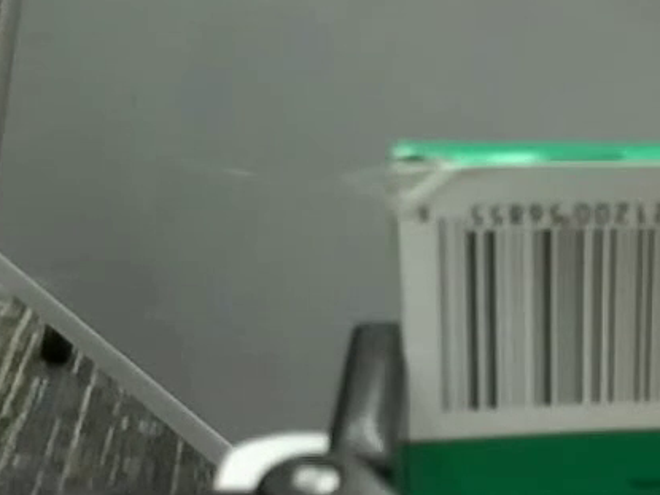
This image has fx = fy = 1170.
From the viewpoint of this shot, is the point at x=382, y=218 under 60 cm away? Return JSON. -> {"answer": false}
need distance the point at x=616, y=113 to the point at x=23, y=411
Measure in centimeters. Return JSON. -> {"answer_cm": 133.3}
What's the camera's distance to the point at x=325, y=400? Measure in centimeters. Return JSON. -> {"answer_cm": 152.2}
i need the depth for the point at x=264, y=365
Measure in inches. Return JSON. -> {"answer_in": 62.8}
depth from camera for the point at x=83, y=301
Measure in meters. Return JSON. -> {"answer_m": 1.865}
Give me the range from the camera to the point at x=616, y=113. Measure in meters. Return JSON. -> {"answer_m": 1.122}
